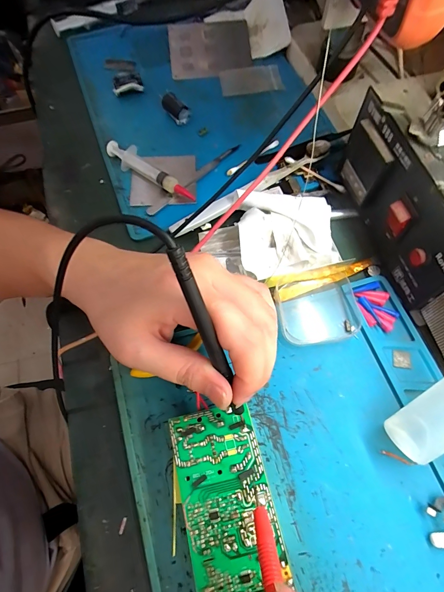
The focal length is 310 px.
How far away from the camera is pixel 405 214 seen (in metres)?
0.25

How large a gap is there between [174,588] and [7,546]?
21.0 centimetres

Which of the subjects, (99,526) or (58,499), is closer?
(99,526)

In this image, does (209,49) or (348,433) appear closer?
(348,433)

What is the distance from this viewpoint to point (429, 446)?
0.19 metres

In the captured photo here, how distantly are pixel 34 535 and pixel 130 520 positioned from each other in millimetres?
215

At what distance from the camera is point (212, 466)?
0.18m

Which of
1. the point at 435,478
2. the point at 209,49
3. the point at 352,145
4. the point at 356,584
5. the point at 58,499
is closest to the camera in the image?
the point at 356,584

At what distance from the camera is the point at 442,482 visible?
19.4cm

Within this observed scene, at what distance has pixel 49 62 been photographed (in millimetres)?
456

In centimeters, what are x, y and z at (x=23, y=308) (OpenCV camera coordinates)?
(-73.9, 6.9, 112.5)

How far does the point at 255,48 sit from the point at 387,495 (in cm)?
51.3

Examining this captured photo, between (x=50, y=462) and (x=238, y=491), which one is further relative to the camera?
(x=50, y=462)

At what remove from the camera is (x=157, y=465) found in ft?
0.66

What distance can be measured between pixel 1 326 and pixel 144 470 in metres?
1.17

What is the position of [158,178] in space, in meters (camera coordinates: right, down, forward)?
(-0.064, -0.107, 0.327)

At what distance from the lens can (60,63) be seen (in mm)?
448

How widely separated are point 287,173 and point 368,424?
0.822ft

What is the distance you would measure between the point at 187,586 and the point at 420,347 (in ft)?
0.81

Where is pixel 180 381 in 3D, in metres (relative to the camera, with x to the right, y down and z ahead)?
(-0.023, 0.050, 0.163)

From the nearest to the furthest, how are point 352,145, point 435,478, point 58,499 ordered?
point 435,478 → point 352,145 → point 58,499

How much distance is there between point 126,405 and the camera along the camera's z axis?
224mm

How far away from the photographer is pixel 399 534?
0.18m
